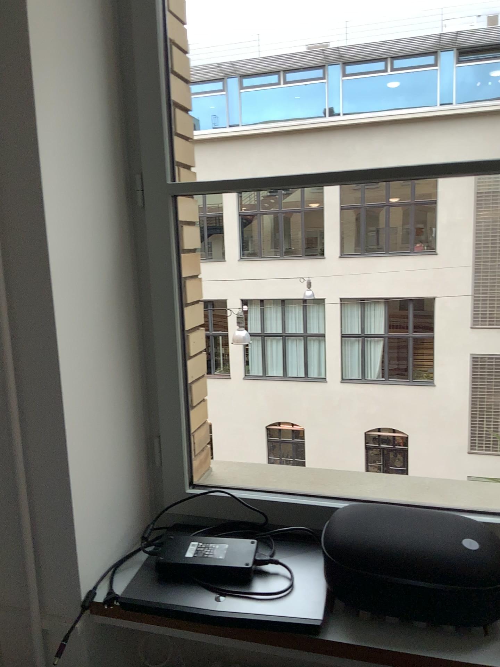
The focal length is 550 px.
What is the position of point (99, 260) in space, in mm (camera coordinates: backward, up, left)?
(-1127, 134, 306)

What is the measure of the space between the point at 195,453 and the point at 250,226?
300 cm

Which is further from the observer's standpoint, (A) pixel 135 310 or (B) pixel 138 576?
(A) pixel 135 310

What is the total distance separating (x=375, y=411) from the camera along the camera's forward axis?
8.57 ft

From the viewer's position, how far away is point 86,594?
3.61ft

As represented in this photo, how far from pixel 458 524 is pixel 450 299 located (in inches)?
60.4

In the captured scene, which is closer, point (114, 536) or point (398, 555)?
point (398, 555)

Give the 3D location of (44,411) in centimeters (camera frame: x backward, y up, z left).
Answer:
(-103, -16, 38)

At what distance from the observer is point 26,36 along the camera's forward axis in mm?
922

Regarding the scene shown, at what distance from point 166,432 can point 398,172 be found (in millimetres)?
764

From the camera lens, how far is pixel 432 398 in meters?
2.51

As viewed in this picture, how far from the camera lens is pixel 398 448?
1967 mm

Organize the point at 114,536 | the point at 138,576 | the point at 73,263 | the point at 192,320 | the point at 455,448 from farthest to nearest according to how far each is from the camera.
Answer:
the point at 455,448
the point at 192,320
the point at 114,536
the point at 138,576
the point at 73,263

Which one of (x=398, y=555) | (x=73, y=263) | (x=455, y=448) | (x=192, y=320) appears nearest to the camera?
(x=398, y=555)

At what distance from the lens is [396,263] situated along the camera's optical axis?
239 centimetres

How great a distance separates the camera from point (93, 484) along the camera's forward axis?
1.11m

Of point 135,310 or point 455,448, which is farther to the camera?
point 455,448

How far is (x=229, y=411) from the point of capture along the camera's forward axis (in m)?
2.69

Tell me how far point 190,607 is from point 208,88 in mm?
3468

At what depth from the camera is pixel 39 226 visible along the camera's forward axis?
97 centimetres

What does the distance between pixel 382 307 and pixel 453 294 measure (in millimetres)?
347

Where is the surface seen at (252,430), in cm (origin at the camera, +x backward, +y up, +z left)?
(-247, -46, -2)

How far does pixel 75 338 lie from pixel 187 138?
0.68 meters
